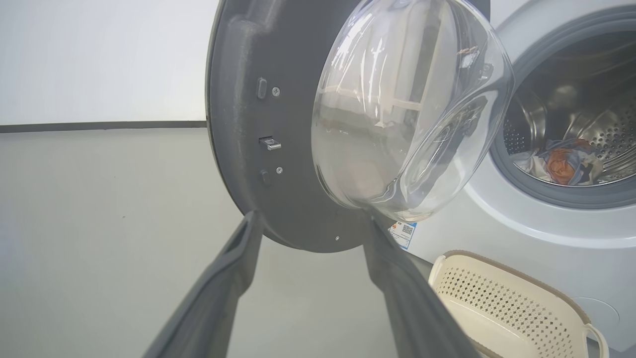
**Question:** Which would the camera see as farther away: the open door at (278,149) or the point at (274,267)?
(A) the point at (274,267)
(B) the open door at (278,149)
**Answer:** (A)

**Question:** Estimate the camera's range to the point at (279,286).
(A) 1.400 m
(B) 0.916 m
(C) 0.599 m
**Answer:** (C)

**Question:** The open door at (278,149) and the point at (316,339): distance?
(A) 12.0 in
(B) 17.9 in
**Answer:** (B)

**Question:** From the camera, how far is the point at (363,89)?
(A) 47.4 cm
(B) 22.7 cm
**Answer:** (B)

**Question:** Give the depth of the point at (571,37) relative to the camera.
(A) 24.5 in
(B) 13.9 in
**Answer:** (B)

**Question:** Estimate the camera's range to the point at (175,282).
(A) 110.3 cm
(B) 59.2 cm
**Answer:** (B)

